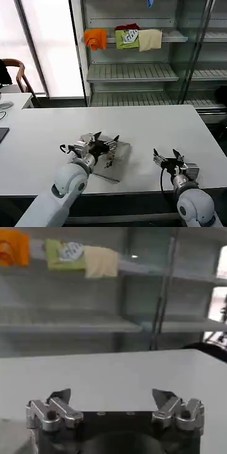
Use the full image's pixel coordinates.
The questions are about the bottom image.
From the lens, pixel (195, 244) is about 178 cm away.
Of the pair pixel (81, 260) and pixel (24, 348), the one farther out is pixel (24, 348).
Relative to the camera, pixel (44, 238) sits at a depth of 128 cm.
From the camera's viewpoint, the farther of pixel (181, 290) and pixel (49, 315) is pixel (181, 290).
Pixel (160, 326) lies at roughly 125 cm from the camera.
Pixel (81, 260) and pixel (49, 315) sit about 41 cm from each other.
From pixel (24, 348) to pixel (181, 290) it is 140 cm.
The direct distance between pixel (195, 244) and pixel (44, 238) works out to 125 cm.
